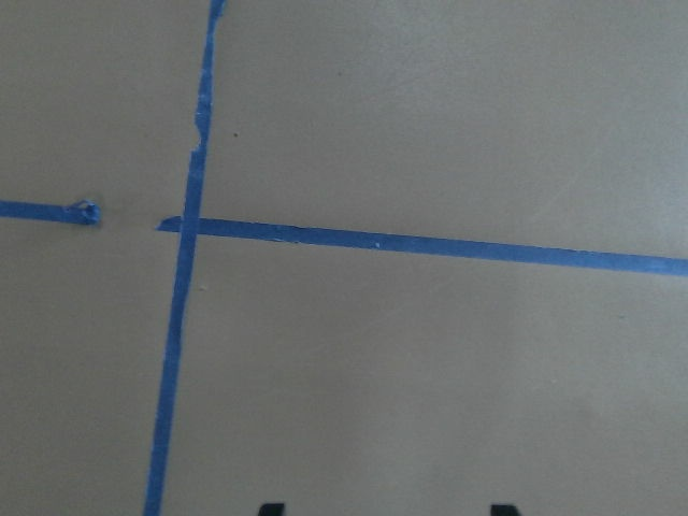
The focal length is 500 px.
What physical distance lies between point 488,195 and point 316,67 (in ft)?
0.430

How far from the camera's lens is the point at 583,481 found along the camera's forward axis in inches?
11.36

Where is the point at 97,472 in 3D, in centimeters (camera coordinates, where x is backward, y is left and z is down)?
(-28.8, 14.4, 12.5)

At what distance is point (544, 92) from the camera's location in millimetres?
304

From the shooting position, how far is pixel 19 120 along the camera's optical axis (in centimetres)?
30.3

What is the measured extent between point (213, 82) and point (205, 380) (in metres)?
0.180

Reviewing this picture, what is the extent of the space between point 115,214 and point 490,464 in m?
0.267

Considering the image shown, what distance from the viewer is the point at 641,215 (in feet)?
0.982

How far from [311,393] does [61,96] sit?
23.6cm

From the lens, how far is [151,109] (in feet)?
0.996

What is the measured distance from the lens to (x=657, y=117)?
0.995ft

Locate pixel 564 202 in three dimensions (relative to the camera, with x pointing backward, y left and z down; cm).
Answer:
(-30.0, -13.2, -3.2)

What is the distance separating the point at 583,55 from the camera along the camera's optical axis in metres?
0.306

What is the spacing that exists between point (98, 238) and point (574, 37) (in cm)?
31.6

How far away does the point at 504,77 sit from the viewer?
0.305 metres

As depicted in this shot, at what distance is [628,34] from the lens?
307mm

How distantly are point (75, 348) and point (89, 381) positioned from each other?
21 mm

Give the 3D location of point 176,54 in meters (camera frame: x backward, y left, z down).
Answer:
(-0.306, 0.104, -0.125)
